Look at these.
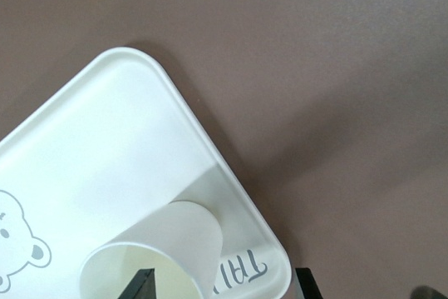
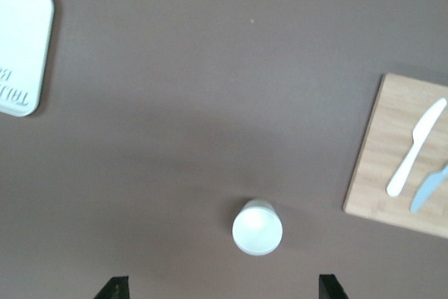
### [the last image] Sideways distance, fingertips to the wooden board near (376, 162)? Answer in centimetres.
23.3 to the right

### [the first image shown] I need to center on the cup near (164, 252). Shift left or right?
left

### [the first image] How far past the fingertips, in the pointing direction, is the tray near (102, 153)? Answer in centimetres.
9.6

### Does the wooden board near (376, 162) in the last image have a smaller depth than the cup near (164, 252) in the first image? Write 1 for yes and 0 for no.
0

